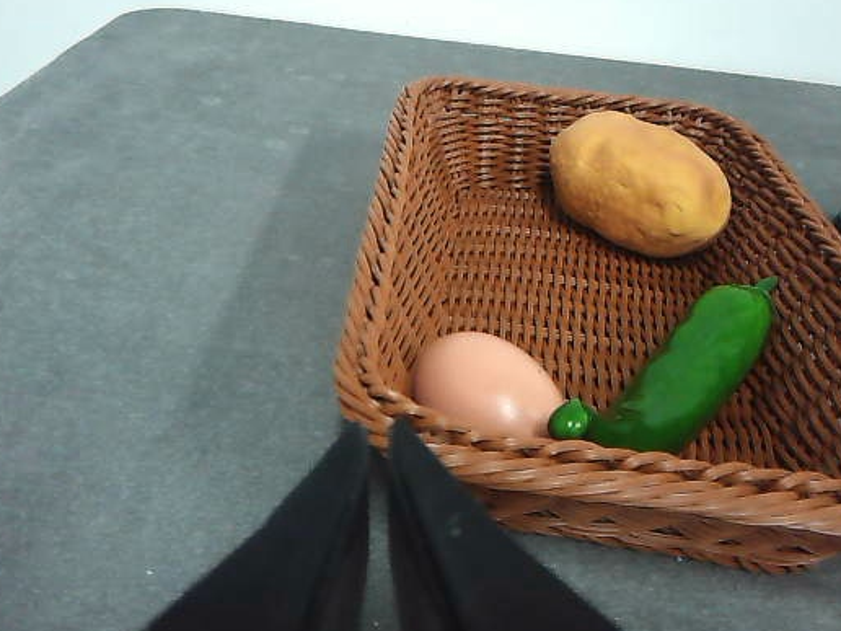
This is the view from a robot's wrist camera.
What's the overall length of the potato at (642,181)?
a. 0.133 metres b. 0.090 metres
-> b
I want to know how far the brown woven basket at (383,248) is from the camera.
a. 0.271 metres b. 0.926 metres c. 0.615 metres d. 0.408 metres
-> a
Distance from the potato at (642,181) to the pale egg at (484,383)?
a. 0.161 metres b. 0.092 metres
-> a
